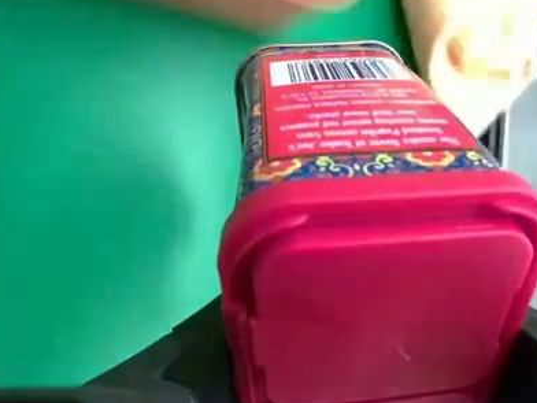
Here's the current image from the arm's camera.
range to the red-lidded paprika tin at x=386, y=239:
2.2 in
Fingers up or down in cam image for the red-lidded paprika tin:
up
